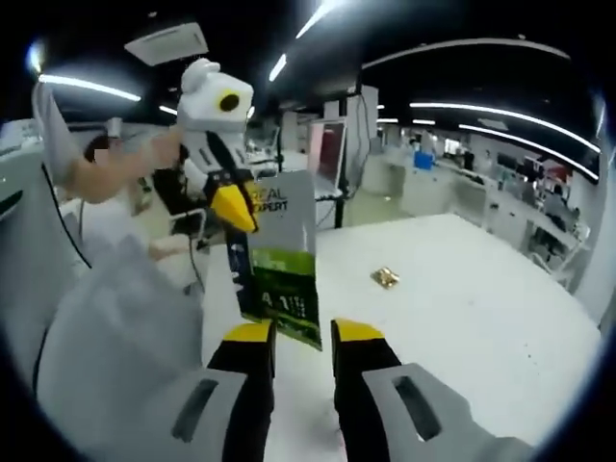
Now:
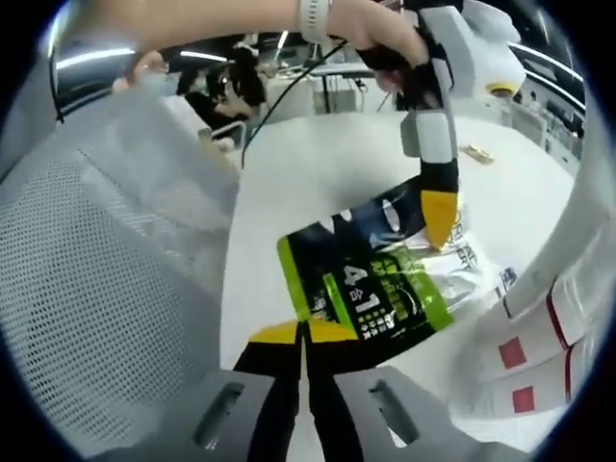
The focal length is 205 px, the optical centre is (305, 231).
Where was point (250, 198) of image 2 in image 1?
[211, 330]
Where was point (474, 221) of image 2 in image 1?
hidden
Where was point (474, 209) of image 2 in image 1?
hidden
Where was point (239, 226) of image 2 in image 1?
[206, 350]
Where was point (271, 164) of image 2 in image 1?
[224, 300]
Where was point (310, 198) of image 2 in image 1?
hidden
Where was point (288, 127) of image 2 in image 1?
hidden
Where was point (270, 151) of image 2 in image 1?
[223, 285]
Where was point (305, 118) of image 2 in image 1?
hidden
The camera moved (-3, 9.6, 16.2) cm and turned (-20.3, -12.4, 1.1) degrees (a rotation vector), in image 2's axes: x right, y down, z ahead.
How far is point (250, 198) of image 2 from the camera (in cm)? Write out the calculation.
In image 1: (211, 330)
Lens distortion: too large to triangulate
Depth ≈ 22.9 cm
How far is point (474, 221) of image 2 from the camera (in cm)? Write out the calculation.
In image 1: hidden, so can't triangulate
Depth ≈ 15.8 cm
